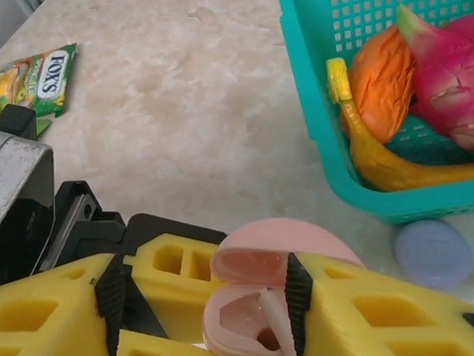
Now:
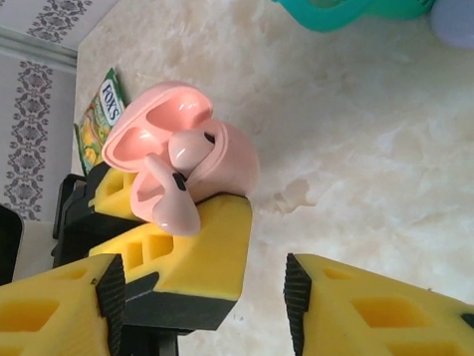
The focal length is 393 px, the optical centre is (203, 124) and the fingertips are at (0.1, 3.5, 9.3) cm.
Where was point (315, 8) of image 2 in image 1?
[348, 176]
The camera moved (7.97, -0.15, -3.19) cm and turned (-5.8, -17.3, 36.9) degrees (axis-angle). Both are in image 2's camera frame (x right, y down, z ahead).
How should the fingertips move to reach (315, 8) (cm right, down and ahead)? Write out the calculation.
Match in image 1: (348, 176)
Lens distortion: small
Without the rotation = (348, 176) rotated by (5.8, 17.3, -36.9) degrees = (487, -13)
Disparity in x = 487 - 315 = 172 px
Pixels from centre = 487 - 203 = 284 px
Depth = (focal length * move right - pixels from centre * move ahead) / disparity = (393 * 7.97 - 284 * (-3.19)) / 172 = (3132.21 - (-905.96)) / 172 = 4038.17 / 172 = 23.5 cm
Right of the camera = (x - centre x) * depth / focal length = (315 - 203) * 23.5 / 393 = 6.7 cm
Down from the camera = (y - centre y) * depth / focal length = (8 - 124) * 23.5 / 393 = -6.9 cm
From the fingertips = (right, down, depth) - fingertips = (6.7, -6.9, 23.5) - (0.1, 3.5, 9.3) = (6.6, -10.4, 14.2) cm
If I closed now, would that point be between the fingertips? no
